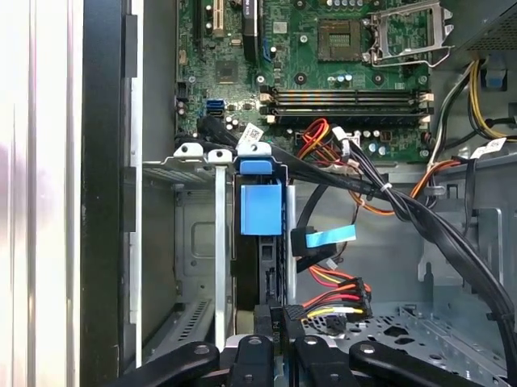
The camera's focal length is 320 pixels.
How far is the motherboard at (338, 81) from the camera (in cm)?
30.8
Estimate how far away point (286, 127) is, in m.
0.304
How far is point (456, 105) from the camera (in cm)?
31.5
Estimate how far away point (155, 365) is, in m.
0.097
